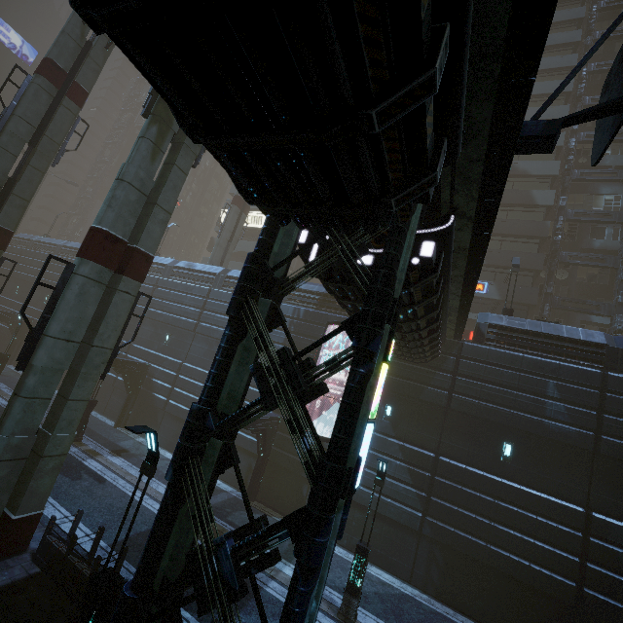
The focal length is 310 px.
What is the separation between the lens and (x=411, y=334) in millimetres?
11000

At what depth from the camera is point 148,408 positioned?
2336 cm

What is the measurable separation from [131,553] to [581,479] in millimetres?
18337

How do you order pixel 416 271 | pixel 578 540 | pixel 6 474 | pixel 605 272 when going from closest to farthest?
pixel 416 271 → pixel 6 474 → pixel 578 540 → pixel 605 272

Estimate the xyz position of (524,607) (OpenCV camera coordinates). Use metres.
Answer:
(8.87, 12.36, 12.99)

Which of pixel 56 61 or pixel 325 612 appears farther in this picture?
pixel 56 61

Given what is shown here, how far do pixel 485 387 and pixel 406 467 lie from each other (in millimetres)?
5683

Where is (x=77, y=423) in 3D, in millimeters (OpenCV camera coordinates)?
(-7827, 3759, 10414)

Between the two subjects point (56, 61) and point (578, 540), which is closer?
point (578, 540)

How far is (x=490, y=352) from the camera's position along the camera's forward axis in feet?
52.7

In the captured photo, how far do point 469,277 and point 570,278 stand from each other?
79.7ft

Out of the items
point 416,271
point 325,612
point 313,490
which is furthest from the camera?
point 325,612

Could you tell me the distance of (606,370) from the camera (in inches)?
570

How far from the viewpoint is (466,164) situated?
18.2 ft

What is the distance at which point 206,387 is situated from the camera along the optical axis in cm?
565

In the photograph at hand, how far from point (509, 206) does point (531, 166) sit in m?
4.11

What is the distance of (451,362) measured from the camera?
16.6 meters

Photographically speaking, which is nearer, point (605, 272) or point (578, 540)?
point (578, 540)

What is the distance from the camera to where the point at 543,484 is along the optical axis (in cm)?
1394

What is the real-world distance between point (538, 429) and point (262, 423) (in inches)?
534

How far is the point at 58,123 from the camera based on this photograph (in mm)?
16969

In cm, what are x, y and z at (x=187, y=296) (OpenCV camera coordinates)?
(-999, -121, 2506)

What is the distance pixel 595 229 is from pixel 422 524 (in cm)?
2881
